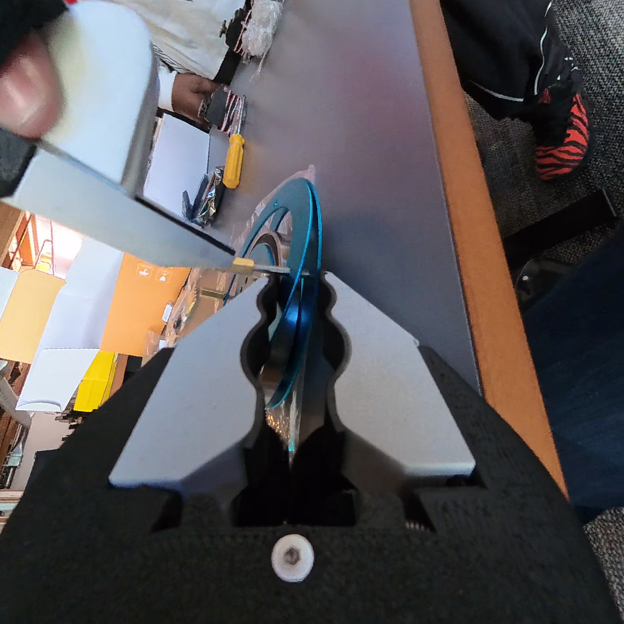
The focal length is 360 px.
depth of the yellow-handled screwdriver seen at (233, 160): 386 millimetres
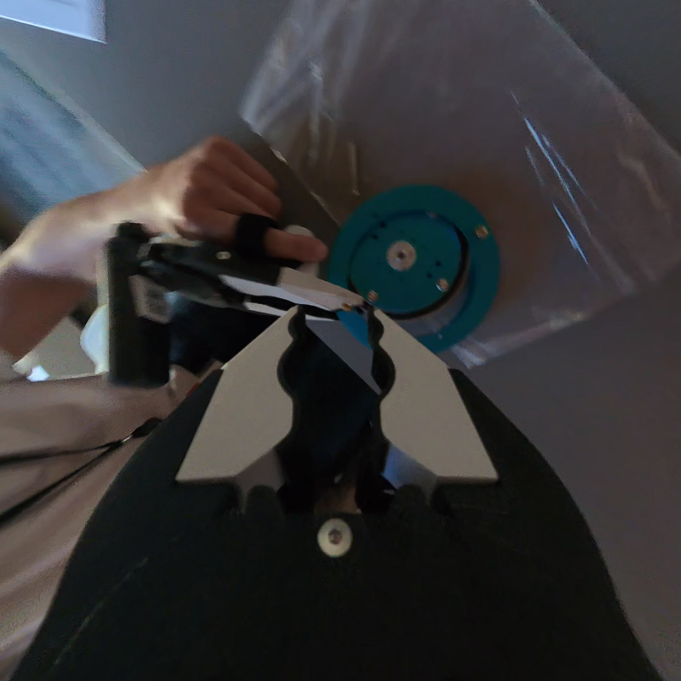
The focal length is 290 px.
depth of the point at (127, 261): 206 millimetres
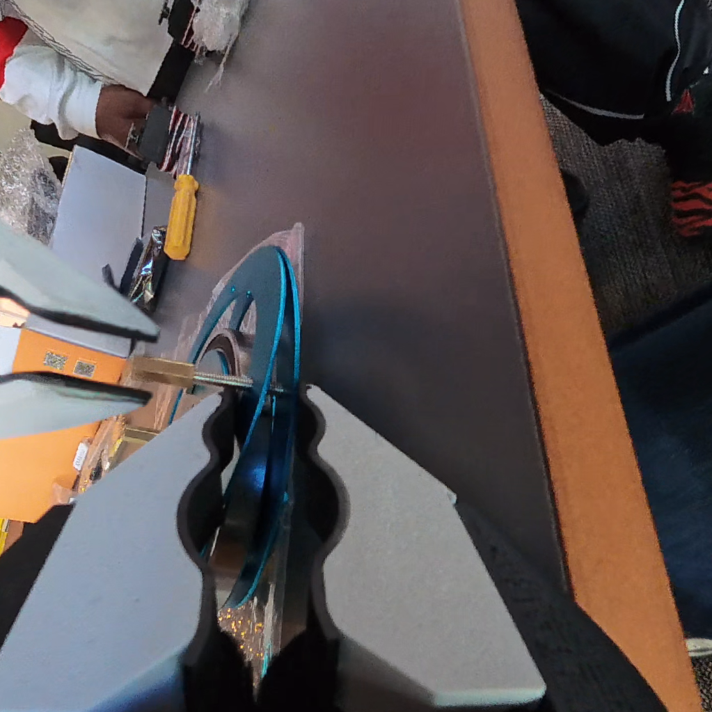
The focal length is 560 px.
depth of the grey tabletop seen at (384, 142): 203 millimetres
